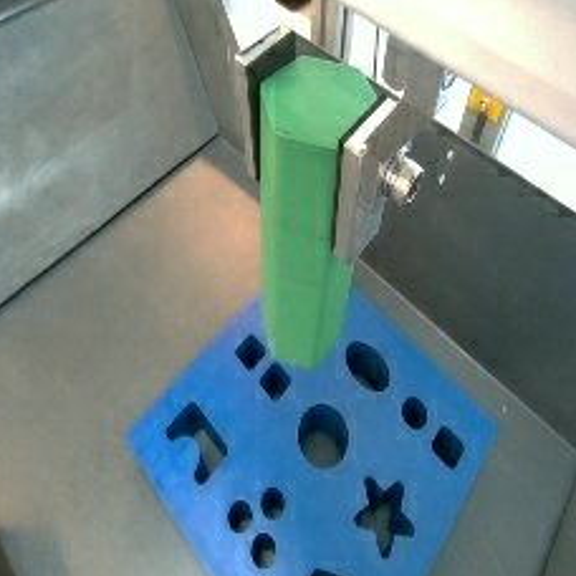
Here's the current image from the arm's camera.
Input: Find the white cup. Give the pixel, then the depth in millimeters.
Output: I don't see the white cup anywhere in the frame.
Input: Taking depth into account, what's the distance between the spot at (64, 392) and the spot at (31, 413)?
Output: About 32 mm apart.
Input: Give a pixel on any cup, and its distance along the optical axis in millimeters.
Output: I can't find the cup in this picture.
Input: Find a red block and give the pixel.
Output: There isn't a red block in this view.
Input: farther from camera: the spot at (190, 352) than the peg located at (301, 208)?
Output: yes
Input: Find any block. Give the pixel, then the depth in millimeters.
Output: (440, 473), 326 mm
